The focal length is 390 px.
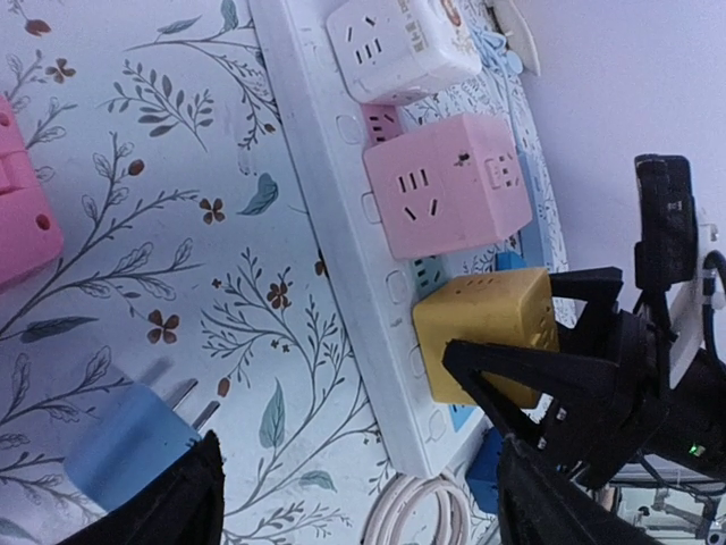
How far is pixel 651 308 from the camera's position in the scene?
0.17 meters

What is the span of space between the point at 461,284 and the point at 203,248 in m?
0.14

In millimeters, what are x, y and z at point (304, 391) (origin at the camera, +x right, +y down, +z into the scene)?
(-27, 60, 180)

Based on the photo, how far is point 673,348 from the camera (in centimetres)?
14.5

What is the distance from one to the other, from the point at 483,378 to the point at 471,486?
0.17 m

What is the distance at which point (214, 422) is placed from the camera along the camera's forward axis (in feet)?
0.47

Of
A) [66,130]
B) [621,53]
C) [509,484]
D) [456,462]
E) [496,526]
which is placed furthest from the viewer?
[621,53]

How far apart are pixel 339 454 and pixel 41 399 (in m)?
0.14

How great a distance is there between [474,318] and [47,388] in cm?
18.0

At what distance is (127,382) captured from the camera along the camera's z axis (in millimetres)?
121

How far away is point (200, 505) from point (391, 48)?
19.0 centimetres

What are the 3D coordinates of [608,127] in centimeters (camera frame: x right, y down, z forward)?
(44.2, -24.7, 55.8)

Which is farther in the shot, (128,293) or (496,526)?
(496,526)

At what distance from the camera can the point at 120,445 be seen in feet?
0.31

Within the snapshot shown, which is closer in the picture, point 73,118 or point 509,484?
point 509,484

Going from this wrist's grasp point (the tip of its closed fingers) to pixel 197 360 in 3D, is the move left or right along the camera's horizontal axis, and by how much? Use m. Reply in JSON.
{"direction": "left", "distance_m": 0.066}

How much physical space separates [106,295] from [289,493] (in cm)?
12.2

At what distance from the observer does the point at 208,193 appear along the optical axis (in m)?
0.16

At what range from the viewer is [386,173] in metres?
0.18

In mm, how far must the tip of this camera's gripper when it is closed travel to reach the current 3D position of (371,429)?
122

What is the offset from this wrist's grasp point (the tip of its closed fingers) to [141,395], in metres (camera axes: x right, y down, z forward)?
(-0.070, -0.011, 0.012)

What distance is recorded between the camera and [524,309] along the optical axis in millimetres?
164

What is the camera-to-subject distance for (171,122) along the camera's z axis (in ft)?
0.49

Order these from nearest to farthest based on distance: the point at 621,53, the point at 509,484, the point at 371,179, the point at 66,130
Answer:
the point at 509,484, the point at 66,130, the point at 371,179, the point at 621,53

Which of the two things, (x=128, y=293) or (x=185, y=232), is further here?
(x=185, y=232)

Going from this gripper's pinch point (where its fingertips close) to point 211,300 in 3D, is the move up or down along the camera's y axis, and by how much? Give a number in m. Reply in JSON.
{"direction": "up", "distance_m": 0.038}

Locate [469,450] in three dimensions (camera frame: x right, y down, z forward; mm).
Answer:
(90, 149, 284)
